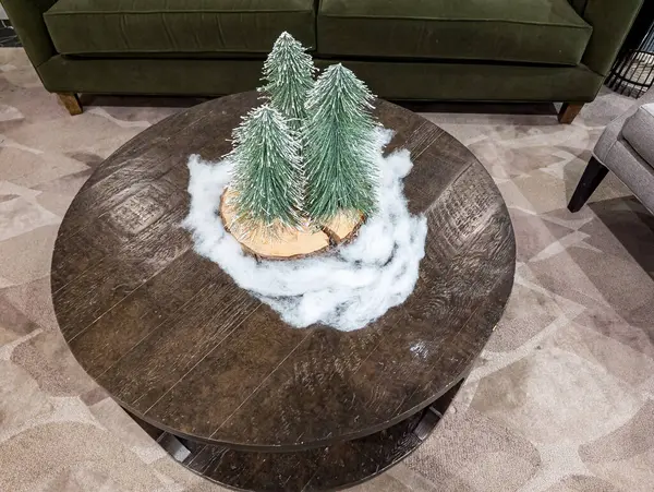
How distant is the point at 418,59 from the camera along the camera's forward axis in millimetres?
1764

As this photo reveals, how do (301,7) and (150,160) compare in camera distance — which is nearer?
(150,160)

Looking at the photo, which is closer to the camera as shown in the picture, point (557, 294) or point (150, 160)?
point (150, 160)

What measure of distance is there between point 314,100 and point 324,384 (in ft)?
1.55

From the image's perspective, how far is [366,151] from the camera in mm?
904

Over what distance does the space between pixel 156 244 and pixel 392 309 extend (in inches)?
19.4

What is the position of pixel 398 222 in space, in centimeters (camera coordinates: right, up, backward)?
(15, 5, -105)

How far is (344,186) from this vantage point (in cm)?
92

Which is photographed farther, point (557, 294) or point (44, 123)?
point (44, 123)

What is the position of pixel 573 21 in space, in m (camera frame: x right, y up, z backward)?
(0.82, 0.74, -1.63)

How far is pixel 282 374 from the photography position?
826mm

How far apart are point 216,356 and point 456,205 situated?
59 cm

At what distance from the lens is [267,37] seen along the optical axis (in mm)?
1672

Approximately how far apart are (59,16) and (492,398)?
1775 mm

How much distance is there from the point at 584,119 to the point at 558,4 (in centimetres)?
50

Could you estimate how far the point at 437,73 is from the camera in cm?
178

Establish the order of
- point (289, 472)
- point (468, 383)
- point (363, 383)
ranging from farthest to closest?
point (468, 383) → point (289, 472) → point (363, 383)

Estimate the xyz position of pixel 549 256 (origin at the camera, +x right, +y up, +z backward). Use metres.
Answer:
(0.68, -0.03, -1.50)

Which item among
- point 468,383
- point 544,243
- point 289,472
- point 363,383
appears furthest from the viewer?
point 544,243

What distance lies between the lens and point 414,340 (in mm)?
865

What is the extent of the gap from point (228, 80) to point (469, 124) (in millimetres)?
942

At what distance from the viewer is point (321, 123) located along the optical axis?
2.76 feet

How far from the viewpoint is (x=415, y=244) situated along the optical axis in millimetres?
1003
